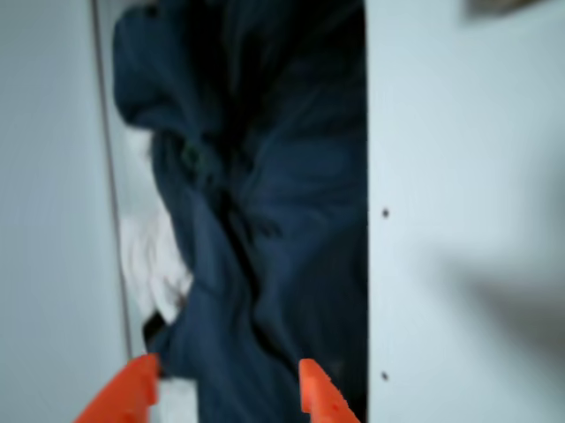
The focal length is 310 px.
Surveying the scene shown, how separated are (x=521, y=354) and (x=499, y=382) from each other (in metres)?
0.029

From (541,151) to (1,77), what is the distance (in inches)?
42.11

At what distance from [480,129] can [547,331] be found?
13.3cm

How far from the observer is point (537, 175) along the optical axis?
0.176 metres

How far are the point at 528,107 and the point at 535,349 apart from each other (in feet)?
0.497

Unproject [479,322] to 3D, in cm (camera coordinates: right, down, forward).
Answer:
(14.4, 7.7, 22.2)

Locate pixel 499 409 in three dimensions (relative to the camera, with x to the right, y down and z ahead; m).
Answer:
(0.155, 0.138, 0.214)

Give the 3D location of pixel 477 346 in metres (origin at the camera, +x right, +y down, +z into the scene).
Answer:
(0.144, 0.096, 0.225)

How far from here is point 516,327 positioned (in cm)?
20.2

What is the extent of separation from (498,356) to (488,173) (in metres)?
0.128

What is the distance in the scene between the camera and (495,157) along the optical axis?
0.637 feet

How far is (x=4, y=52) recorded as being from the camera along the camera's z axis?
2.437ft

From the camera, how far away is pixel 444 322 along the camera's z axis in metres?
0.244

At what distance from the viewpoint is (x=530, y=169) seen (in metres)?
0.179

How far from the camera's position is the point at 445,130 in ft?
0.723

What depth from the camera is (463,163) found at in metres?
0.213

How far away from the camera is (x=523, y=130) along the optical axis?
0.591 feet
